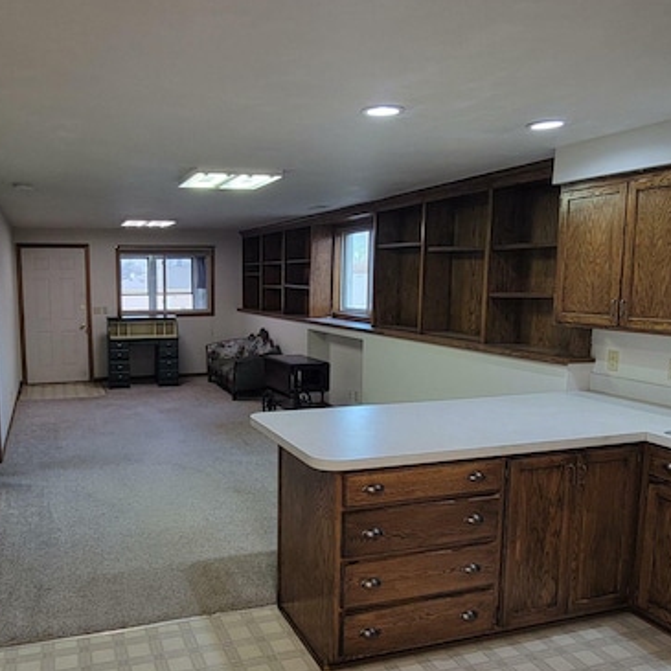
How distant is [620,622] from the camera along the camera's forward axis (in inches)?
118

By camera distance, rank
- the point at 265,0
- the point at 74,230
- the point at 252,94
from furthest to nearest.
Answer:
the point at 74,230 > the point at 252,94 > the point at 265,0

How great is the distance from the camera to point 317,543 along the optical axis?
248cm

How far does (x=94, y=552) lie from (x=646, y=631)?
2.69 m

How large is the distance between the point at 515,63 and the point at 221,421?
4913mm

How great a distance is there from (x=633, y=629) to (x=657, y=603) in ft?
0.50

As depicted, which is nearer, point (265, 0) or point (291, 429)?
point (265, 0)

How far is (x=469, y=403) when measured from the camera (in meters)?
3.39

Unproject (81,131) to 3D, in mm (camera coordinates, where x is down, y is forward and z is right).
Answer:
(-974, 2870, -1218)

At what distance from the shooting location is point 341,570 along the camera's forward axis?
2.36m

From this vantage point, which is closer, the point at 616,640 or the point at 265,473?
the point at 616,640

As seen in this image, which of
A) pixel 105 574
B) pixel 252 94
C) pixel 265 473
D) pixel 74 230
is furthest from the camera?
pixel 74 230

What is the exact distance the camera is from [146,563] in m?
3.19

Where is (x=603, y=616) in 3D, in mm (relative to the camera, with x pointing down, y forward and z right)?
(1284, 3029, 1189)

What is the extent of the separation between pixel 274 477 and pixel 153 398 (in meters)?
3.41

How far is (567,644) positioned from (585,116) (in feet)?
7.51

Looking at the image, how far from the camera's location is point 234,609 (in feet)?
9.31

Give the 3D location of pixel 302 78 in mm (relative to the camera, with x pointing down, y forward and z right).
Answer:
(-909, 2263, -132)

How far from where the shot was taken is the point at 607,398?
12.1ft

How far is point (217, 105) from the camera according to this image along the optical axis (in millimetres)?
2569

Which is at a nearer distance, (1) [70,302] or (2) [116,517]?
(2) [116,517]

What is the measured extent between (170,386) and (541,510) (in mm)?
6353

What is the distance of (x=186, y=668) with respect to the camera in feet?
7.77
